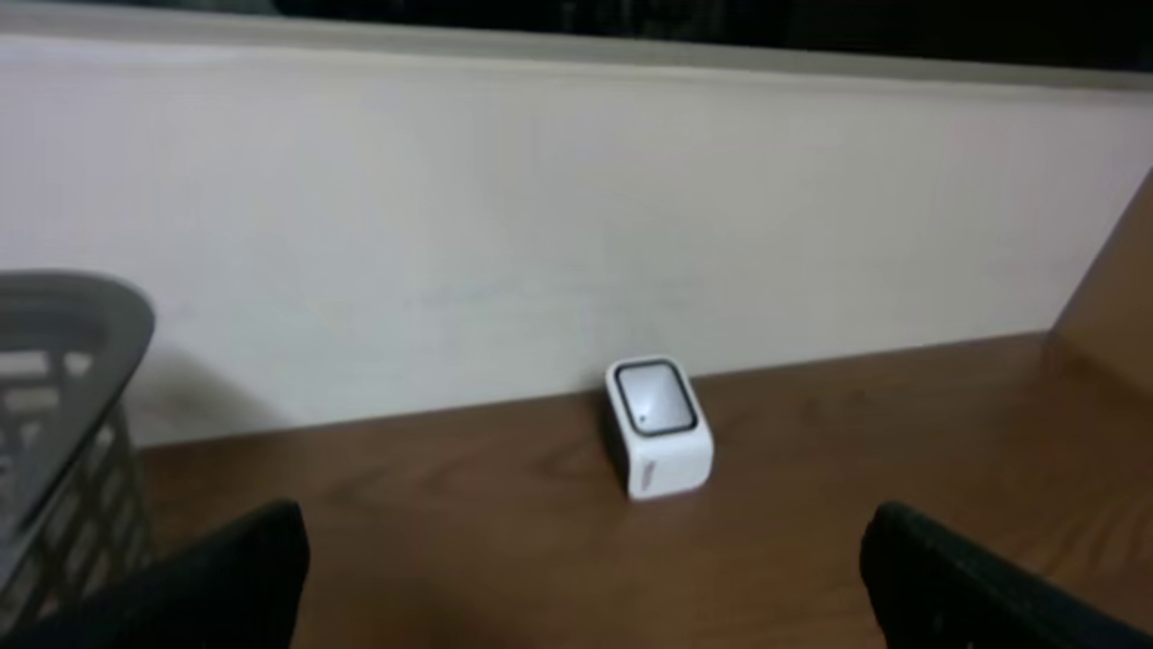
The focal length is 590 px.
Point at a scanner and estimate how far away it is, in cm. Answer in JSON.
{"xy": [656, 428], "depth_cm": 57.1}
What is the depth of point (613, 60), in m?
0.496
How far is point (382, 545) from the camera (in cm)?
50.5
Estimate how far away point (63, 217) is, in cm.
43.1
